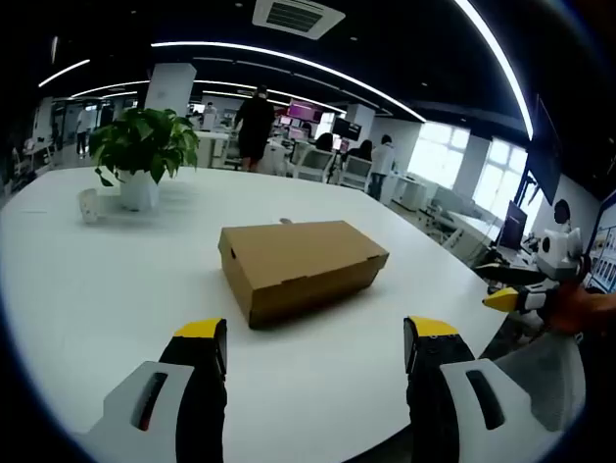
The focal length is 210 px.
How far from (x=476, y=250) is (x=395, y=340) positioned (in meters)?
3.101

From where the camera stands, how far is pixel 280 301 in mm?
284

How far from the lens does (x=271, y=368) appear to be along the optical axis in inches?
9.08

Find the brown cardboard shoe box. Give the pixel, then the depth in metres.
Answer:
(303,267), 0.302 metres

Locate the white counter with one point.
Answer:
[84, 290]

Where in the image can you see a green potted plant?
(143, 153)

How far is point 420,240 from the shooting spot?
2.620 feet

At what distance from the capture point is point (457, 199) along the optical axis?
3927 mm

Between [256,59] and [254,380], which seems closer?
[254,380]

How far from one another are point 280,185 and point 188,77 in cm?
551.2

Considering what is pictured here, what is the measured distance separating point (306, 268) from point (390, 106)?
7.008 meters

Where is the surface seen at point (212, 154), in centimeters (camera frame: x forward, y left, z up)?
(286.6, 152.8, 120.4)

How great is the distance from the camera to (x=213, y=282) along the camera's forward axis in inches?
13.57

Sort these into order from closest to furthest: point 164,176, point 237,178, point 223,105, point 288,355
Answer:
point 288,355
point 164,176
point 237,178
point 223,105

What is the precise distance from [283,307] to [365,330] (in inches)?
6.07

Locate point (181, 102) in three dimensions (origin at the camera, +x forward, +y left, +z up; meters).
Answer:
(3.889, 3.363, 3.339)

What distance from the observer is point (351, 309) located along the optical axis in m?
0.369

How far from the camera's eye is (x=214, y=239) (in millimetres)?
462

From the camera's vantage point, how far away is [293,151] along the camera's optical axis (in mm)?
3477

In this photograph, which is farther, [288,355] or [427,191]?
[427,191]
